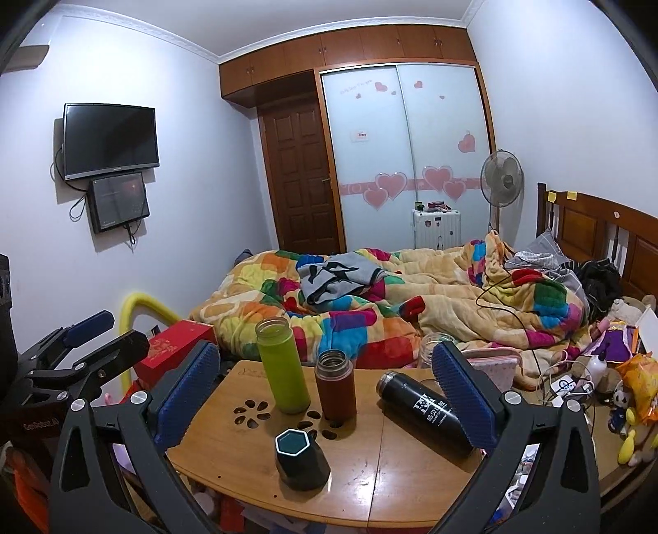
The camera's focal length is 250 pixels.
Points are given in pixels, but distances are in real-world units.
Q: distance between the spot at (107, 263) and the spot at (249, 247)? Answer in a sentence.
The actual distance between the spot at (107, 263) and the spot at (249, 247) is close to 1.71 meters.
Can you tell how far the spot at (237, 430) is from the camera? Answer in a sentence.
The distance between the lens and the spot at (237, 430) is 0.38 meters.
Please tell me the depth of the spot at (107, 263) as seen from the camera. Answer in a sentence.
The spot at (107, 263) has a depth from the camera of 1.03 meters.
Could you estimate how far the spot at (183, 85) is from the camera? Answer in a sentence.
The distance between the lens and the spot at (183, 85) is 1.48 meters.
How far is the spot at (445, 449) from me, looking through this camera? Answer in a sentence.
From the viewpoint of this photo, the spot at (445, 449) is 0.29 meters away.
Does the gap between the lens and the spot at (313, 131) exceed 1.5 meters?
yes
